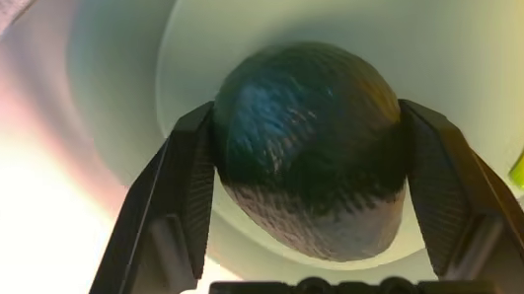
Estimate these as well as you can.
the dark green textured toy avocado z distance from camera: 10 cm.
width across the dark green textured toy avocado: 5 cm.
